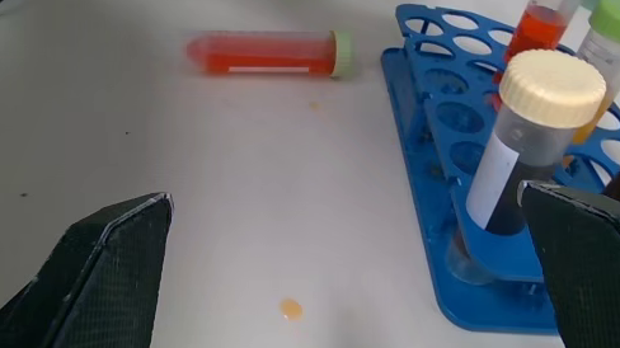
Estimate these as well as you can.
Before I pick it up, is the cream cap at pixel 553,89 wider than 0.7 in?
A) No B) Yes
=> B
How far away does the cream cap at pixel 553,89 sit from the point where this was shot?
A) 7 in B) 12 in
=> A
